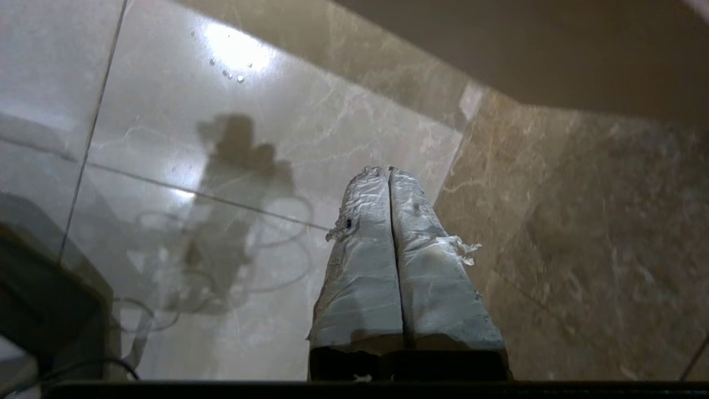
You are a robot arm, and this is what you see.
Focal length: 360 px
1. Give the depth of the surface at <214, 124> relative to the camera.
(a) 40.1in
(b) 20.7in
b
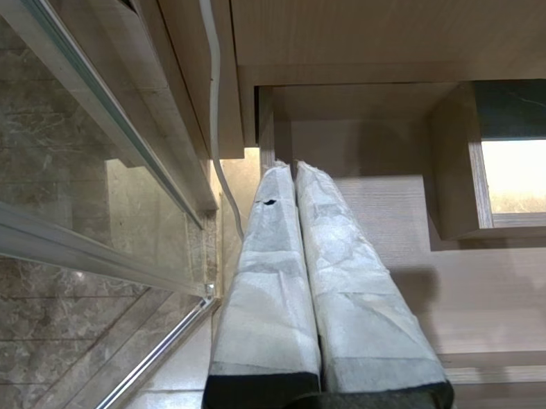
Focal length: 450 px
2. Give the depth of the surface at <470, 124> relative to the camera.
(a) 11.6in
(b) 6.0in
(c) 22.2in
c
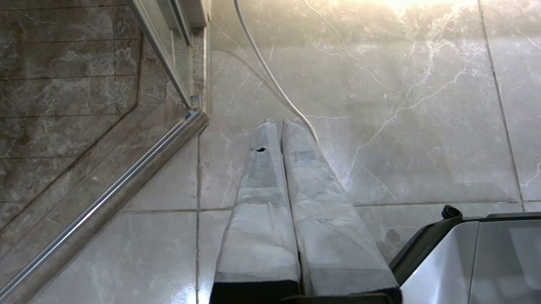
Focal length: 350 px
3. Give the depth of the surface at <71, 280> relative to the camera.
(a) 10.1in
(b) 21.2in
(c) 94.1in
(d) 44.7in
b
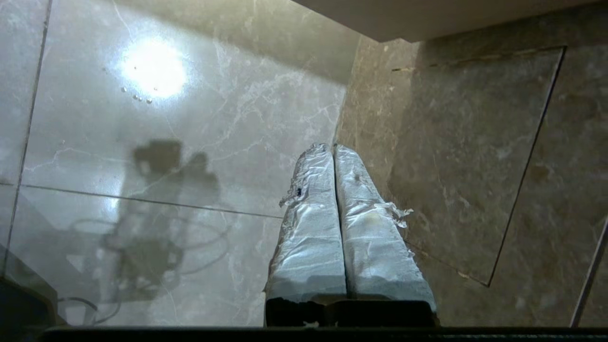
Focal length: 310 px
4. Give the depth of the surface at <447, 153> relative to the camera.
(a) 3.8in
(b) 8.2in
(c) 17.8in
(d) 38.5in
c
